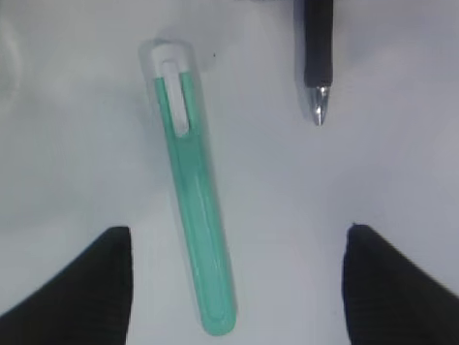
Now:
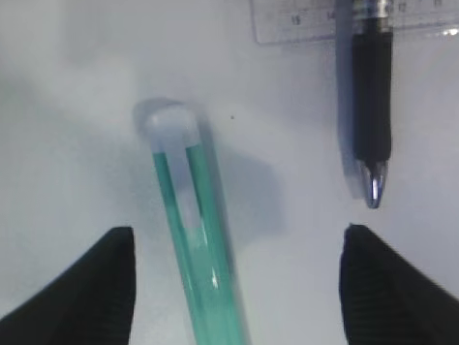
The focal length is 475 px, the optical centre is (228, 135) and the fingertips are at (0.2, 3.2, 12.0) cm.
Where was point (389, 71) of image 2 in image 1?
[330, 18]
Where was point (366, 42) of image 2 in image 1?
out of view
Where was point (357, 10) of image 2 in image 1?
out of view
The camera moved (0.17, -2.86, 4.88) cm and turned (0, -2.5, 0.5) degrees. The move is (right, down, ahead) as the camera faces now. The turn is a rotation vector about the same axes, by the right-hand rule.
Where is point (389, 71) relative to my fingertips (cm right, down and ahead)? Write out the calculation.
Match in image 1: (330, 18)
Lens distortion: small
Corrected for the turn = (330, 18) rotated by (0, 2.5, -0.5) degrees = (351, 16)
Disparity in y = 16 - 71 = -55 px
Pixels from centre = 16 - 135 = -119 px
Depth = (focal length * move down - pixels from centre * move ahead) / disparity = (475 * (-2.86) - (-119) * 4.88) / (-55) = (-1358.5 - (-580.72)) / (-55) = -777.78 / (-55) = 14.1 cm
Right of the camera = (x - centre x) * depth / focal length = (389 - 228) * 14.1 / 475 = 4.8 cm
Down from the camera = (y - centre y) * depth / focal length = (71 - 135) * 14.1 / 475 = -1.9 cm
Offset = (right, down, depth) - fingertips = (4.8, -1.9, 14.1) - (0.2, 3.2, 12.0) = (4.6, -5.1, 2.1) cm
Between the fingers? no
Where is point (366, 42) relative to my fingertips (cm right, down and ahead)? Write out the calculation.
Match in image 1: out of view, so can't triangulate
Depth by eye ≈ 13.8 cm
Right of the camera = (x - centre x) * depth / focal length = (366 - 228) * 13.8 / 475 = 4.0 cm
Down from the camera = (y - centre y) * depth / focal length = (42 - 135) * 13.8 / 475 = -2.7 cm
Offset = (right, down, depth) - fingertips = (4.0, -2.7, 13.8) - (0.2, 3.2, 12.0) = (3.8, -5.9, 1.8) cm
Between the fingers? no
